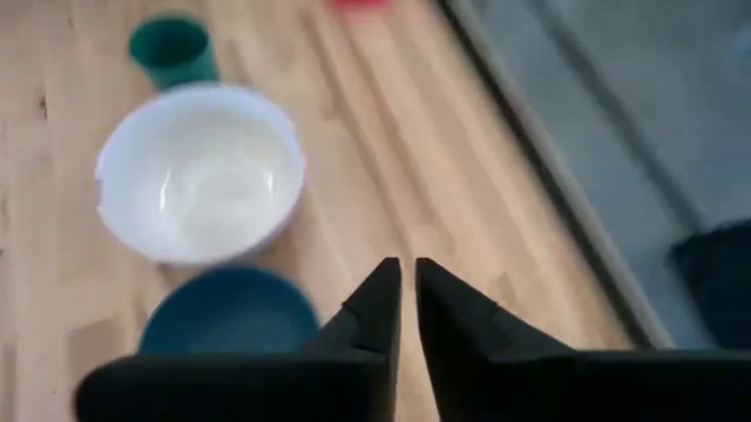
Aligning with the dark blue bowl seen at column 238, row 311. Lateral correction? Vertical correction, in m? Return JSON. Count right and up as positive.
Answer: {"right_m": -0.139, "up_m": -0.160}
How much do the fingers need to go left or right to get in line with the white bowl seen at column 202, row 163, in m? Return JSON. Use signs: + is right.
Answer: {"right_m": -0.198}
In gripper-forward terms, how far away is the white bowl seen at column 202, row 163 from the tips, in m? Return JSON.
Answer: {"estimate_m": 0.309}
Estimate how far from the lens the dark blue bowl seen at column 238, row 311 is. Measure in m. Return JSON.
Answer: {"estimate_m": 0.359}
